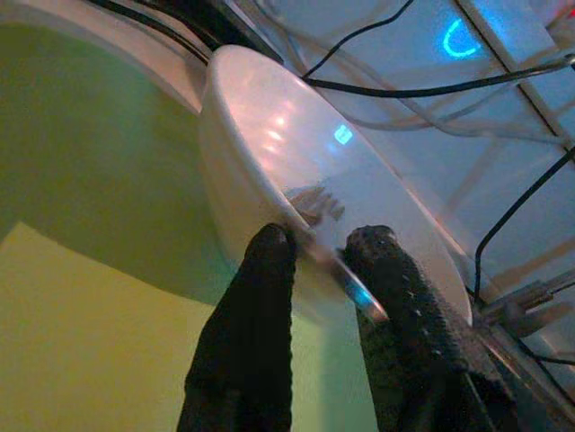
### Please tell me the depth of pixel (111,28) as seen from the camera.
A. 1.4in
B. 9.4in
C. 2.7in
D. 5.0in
B

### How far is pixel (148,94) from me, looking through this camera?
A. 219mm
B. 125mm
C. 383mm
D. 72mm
A

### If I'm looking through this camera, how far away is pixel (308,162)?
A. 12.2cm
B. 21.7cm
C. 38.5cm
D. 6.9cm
B

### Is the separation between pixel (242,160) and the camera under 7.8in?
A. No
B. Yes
B

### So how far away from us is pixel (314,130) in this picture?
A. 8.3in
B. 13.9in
A

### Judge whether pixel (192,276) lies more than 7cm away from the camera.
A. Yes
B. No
A

